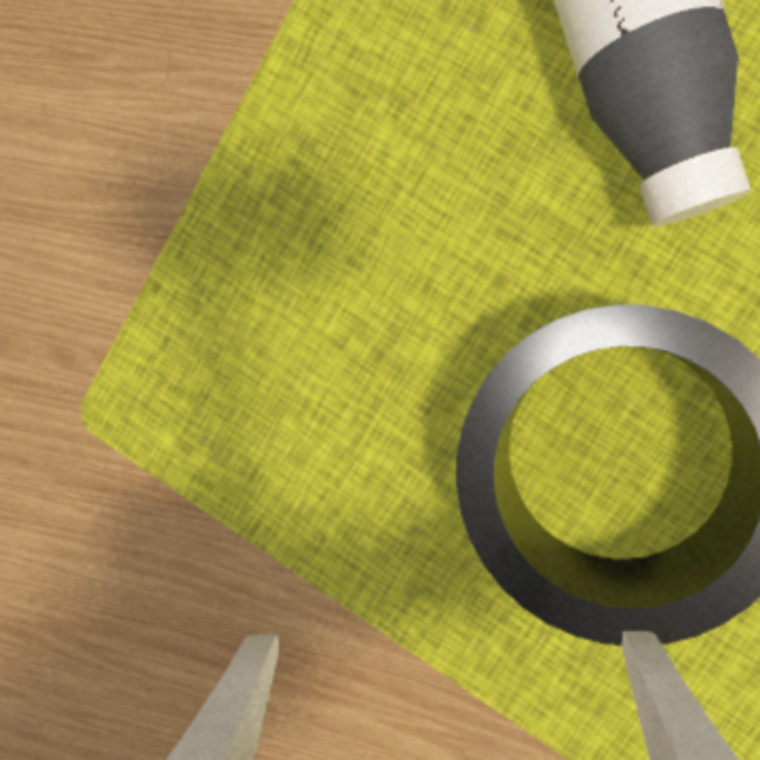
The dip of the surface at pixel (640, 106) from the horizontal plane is 38°.
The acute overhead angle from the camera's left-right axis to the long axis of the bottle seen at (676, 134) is 72°.
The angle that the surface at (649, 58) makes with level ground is 13°.
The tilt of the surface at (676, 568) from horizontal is 90°.
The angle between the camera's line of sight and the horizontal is 74°.
